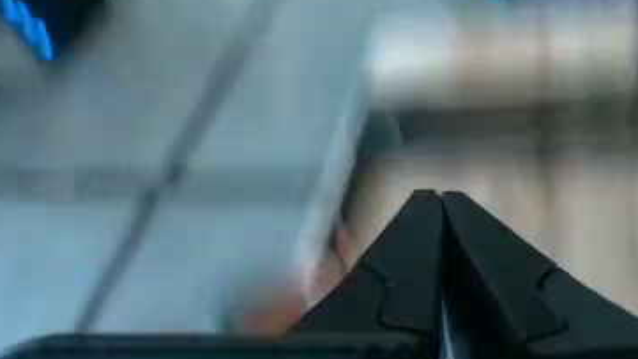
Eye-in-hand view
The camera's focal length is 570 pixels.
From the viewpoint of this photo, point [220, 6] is 264.6 centimetres away.
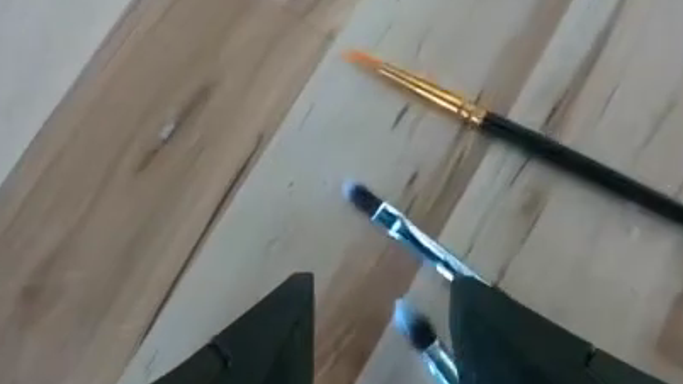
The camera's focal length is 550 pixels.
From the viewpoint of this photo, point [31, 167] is 11.6 centimetres away.
